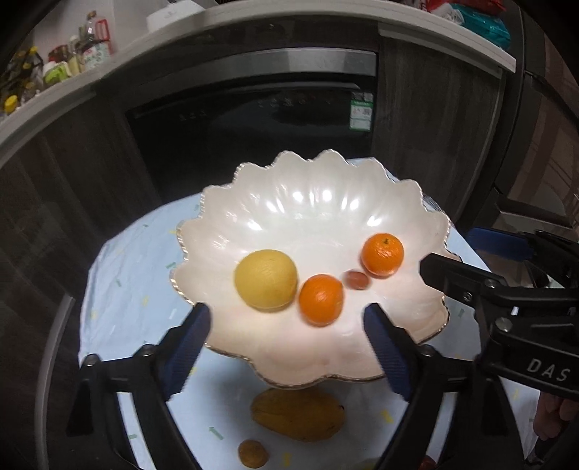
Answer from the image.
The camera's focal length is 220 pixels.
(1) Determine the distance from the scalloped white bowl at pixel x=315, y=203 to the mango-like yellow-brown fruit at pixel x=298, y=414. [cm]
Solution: It comes to 25.2 cm.
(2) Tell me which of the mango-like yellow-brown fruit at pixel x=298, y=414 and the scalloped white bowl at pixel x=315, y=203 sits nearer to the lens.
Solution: The mango-like yellow-brown fruit is the nearer one.
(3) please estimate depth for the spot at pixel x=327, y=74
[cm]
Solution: It's 32.3 cm away.
